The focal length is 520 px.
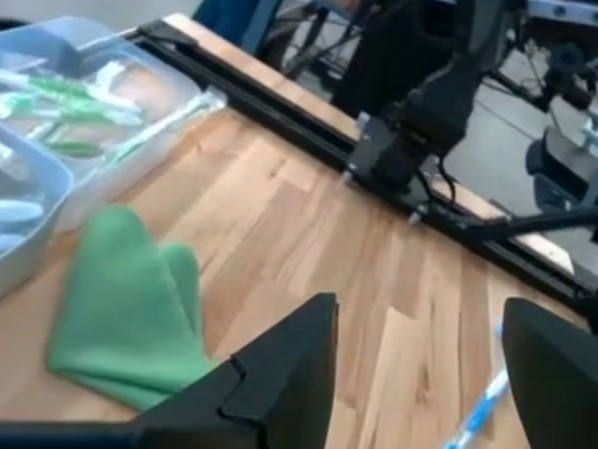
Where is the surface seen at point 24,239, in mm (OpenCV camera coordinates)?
(-170, 10, 351)

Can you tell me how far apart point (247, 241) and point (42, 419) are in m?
0.247

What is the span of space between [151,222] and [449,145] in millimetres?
376

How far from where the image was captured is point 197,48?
0.765m

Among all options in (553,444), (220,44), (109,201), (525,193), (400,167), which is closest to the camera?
(553,444)

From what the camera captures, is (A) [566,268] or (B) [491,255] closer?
(B) [491,255]

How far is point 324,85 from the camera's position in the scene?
2837 millimetres

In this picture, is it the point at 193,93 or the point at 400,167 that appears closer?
the point at 193,93

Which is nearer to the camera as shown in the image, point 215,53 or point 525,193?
point 215,53

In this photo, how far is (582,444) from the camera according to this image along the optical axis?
66 mm

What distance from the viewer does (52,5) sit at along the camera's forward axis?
254.8cm

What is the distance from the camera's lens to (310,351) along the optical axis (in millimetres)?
80

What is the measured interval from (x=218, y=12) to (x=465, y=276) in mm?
1606

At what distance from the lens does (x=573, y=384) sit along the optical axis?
68mm

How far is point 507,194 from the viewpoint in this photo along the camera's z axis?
3200 millimetres

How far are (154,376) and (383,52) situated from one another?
1255mm

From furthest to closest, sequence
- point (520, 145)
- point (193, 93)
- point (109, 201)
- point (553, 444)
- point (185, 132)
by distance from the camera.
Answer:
point (520, 145)
point (185, 132)
point (193, 93)
point (109, 201)
point (553, 444)

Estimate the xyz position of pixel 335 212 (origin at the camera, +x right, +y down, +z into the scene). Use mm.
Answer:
(47, -15, 638)

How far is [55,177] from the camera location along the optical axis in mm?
376

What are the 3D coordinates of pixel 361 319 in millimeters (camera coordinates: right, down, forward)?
(64, 96, 516)

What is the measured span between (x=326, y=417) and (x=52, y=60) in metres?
0.521

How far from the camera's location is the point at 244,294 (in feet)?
1.562

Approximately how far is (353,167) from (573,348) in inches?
25.19
